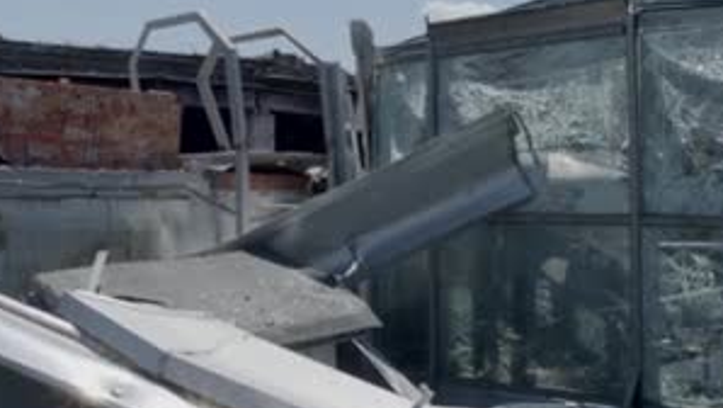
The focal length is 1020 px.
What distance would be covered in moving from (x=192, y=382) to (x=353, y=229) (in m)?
2.05

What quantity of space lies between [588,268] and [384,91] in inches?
63.1

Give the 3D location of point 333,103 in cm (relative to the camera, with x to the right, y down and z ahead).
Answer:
(-17, -60, 616)

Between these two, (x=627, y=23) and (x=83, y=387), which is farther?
(x=627, y=23)

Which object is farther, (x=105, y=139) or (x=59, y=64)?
(x=59, y=64)

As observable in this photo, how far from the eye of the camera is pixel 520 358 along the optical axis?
537 cm

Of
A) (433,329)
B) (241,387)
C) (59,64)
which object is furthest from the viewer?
(59,64)

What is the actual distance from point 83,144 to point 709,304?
10.7 feet

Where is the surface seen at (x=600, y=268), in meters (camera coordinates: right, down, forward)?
(1.14, 0.31, 5.12)

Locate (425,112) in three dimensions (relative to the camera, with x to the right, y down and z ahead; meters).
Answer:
(0.34, -0.50, 5.74)

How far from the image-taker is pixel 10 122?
205 inches

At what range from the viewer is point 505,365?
5.42 meters

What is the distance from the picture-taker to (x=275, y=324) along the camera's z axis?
4123mm

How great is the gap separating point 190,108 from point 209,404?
933 centimetres

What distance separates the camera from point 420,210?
16.9 ft

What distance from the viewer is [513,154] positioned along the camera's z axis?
5135 mm

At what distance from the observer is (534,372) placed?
531cm

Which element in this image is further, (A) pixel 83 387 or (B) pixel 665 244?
(B) pixel 665 244

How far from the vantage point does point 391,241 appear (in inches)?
201

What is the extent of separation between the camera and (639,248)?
4.96 metres

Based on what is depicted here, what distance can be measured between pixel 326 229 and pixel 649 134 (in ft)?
5.09

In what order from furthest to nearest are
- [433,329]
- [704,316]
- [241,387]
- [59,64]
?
[59,64] → [433,329] → [704,316] → [241,387]

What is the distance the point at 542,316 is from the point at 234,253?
1616mm
